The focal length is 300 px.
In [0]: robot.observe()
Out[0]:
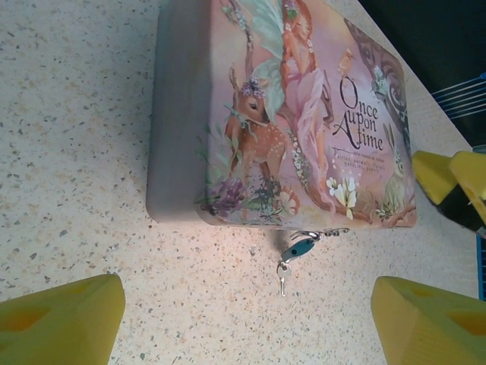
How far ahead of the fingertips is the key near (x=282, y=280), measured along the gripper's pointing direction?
About 14.3 cm.
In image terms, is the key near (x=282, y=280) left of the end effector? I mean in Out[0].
No.
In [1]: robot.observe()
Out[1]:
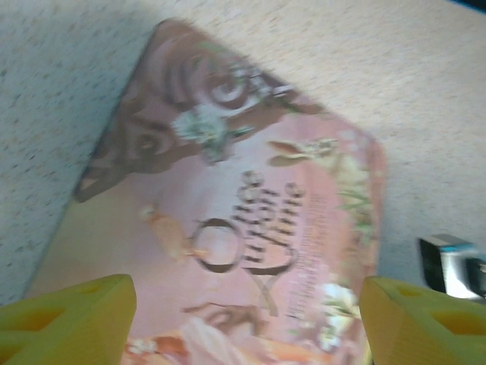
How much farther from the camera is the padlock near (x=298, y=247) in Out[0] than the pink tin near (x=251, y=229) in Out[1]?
10.8 cm.
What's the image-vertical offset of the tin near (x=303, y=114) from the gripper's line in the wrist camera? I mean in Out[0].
Up 2.3 cm.
